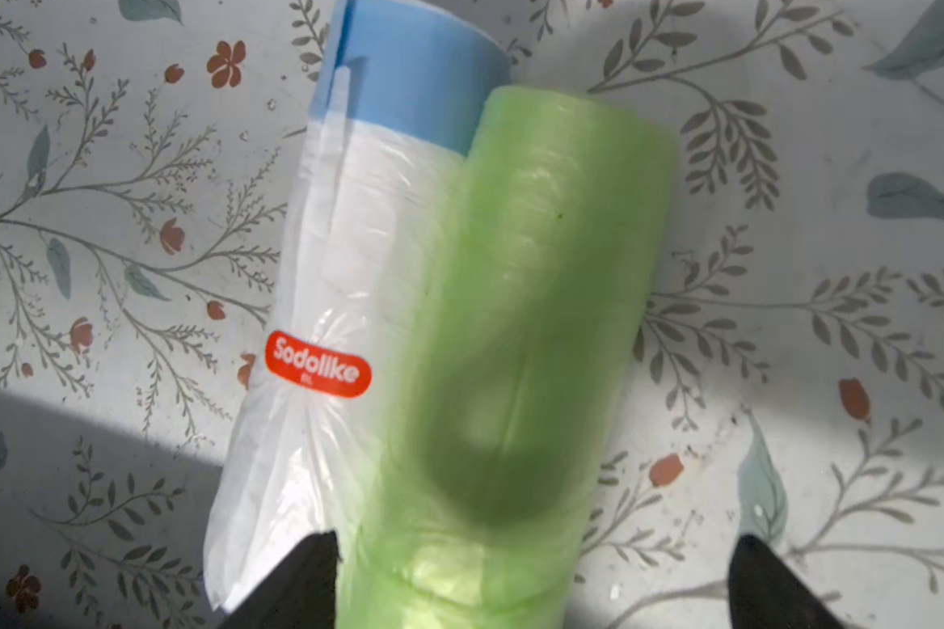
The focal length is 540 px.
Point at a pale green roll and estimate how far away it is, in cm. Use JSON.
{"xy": [455, 578], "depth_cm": 11.2}
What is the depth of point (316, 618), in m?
0.087
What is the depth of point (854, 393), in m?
0.136
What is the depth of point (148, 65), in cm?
20.0
